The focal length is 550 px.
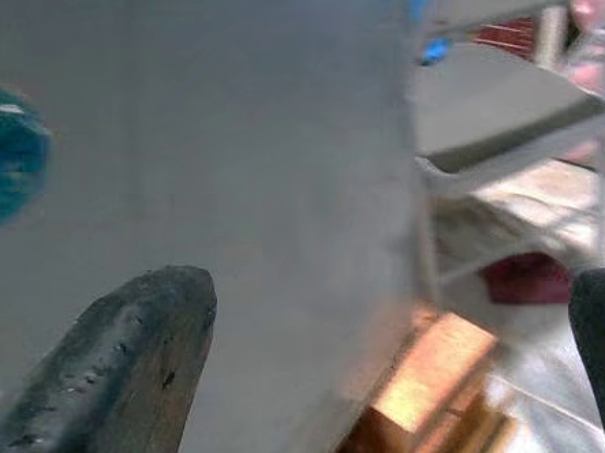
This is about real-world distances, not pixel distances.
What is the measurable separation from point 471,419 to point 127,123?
71.2cm

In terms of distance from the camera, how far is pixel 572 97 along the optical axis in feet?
2.960

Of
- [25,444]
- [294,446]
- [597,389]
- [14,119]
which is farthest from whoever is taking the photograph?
[294,446]

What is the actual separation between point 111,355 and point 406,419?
0.701 m

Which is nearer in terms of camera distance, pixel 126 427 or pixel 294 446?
pixel 126 427

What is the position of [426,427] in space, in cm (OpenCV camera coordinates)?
(16.8, 27.2, 71.8)

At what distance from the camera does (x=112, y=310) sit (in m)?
0.075

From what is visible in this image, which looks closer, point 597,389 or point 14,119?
point 597,389

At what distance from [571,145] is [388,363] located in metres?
0.465

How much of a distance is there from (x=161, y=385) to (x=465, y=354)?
758mm

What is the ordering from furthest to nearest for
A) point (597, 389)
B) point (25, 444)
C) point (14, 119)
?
point (14, 119) → point (597, 389) → point (25, 444)

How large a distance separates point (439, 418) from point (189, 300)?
28.74 inches

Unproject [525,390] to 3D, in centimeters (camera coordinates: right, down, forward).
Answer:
(39.0, 28.8, 91.9)

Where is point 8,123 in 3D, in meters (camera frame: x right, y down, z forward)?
(-0.133, -0.046, 0.263)

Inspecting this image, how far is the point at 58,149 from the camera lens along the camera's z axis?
28.5cm

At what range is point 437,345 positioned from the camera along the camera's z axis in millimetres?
789

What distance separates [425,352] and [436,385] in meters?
0.057

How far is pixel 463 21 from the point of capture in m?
0.693

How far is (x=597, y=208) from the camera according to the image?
101.4cm

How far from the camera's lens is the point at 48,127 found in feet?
0.913

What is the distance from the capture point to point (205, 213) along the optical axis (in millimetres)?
378

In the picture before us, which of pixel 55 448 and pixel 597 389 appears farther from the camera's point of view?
pixel 597 389

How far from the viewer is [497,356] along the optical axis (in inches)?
38.63
